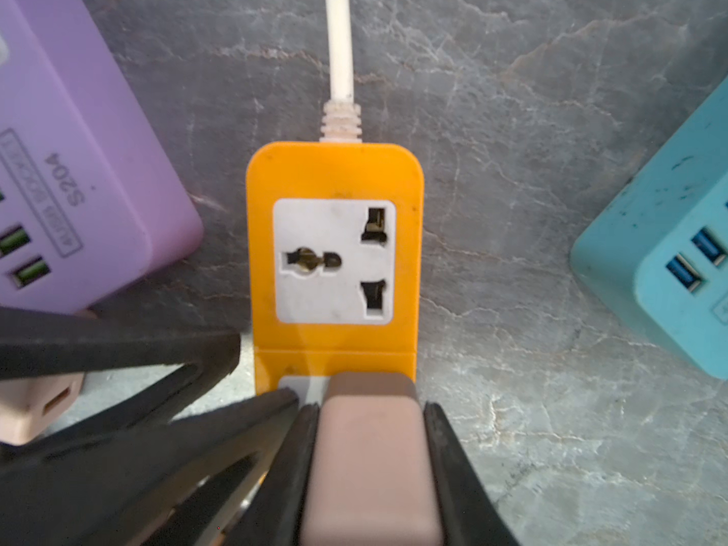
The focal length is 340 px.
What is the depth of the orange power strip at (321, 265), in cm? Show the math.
True span ≈ 4.8 cm
Endpoints: (250, 268), (420, 262)
Apparent span = sqrt((420 - 250)^2 + (268 - 262)^2) = 170 px
Distance = focal length * true span / apparent span = 340 * 4.8 / 170 = 9.6 cm
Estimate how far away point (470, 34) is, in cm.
11.6
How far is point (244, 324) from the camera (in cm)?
13.3
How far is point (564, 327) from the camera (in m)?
0.13
